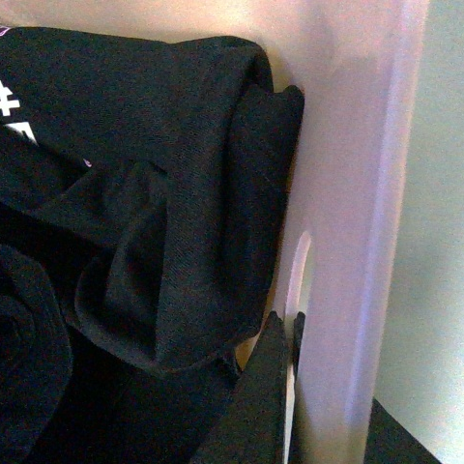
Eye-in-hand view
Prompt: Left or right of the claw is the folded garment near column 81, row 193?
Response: Left

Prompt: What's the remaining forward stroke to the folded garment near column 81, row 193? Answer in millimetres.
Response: 121 millimetres

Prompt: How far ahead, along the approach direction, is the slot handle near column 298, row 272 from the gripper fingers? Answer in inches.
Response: 0.2 inches

